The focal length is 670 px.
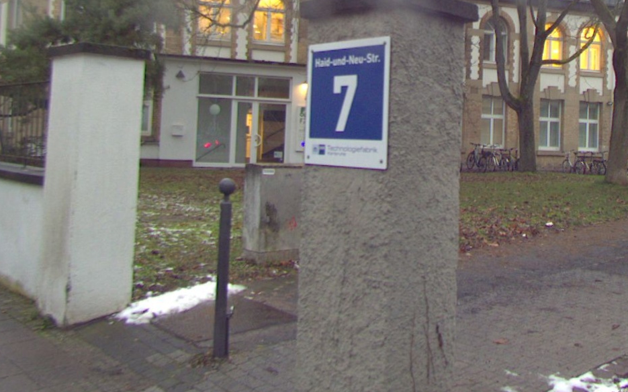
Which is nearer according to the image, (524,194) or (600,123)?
(524,194)

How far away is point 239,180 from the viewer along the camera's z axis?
13.6ft

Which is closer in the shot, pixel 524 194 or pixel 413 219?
pixel 413 219

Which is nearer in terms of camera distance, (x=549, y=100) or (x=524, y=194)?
(x=524, y=194)

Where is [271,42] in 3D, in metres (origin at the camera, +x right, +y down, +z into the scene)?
(-1.65, -5.84, 26.33)

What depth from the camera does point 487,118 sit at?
29021 millimetres

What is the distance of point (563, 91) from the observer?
1136 inches

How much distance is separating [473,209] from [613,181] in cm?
619

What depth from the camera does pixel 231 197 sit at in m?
4.25

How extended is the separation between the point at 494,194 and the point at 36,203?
31.8ft

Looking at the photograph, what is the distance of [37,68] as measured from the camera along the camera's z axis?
17.9 m

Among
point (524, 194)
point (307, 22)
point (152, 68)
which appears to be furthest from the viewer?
point (307, 22)

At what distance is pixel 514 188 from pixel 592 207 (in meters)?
3.26

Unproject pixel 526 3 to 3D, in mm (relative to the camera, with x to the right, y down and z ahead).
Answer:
(7662, -6625, 22776)

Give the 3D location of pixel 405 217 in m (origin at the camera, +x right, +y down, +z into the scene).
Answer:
(1.37, 0.30, 9.88)

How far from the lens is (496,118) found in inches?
1147

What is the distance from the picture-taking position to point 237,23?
25.8 m

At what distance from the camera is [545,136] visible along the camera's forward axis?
29694mm

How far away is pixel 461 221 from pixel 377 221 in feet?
4.16

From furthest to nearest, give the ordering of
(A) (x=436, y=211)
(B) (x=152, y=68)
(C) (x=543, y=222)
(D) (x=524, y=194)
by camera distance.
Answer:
1. (D) (x=524, y=194)
2. (A) (x=436, y=211)
3. (C) (x=543, y=222)
4. (B) (x=152, y=68)

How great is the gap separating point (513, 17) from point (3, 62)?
19977mm

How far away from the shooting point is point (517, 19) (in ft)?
92.3

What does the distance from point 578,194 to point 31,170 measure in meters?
11.3
